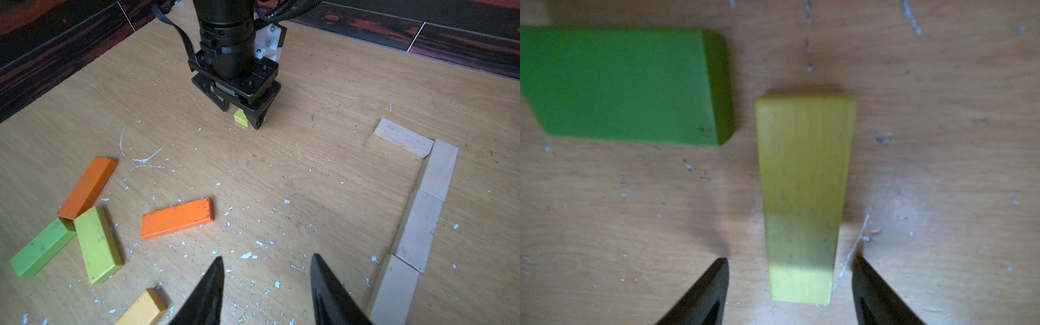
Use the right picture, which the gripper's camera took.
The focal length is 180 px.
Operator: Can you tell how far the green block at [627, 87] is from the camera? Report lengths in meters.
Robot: 0.051 m
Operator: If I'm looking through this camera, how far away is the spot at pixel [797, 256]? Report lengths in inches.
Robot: 3.0 in
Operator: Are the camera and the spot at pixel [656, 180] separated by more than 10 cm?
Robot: nope
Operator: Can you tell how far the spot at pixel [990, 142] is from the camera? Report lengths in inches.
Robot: 2.5 in
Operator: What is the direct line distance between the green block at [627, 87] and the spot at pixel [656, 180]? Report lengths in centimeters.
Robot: 4.0 cm
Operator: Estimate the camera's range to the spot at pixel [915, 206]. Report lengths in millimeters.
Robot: 76 mm
